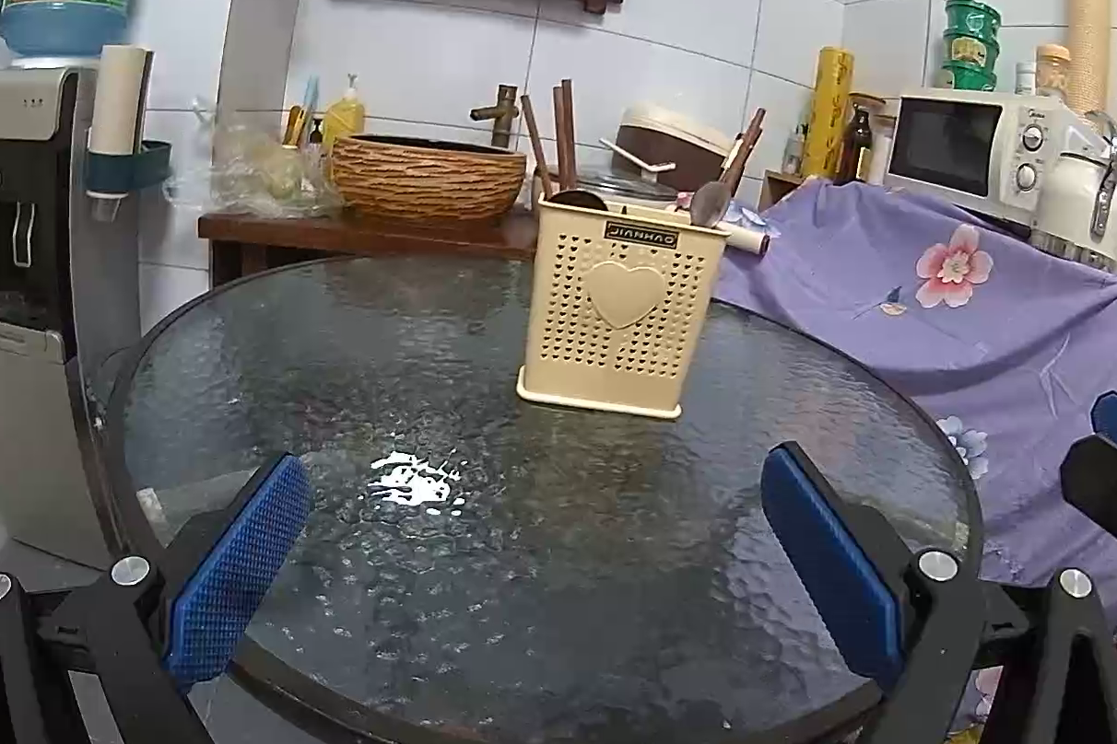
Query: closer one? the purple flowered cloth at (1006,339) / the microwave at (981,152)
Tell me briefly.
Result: The purple flowered cloth, it seems.
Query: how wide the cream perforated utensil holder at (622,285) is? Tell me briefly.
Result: About 13.2 cm across.
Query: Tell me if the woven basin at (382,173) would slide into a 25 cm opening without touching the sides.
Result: yes
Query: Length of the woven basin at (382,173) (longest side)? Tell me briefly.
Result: Around 35.5 cm, longest side.
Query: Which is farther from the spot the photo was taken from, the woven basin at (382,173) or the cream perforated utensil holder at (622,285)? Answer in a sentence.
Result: The more distant is the woven basin.
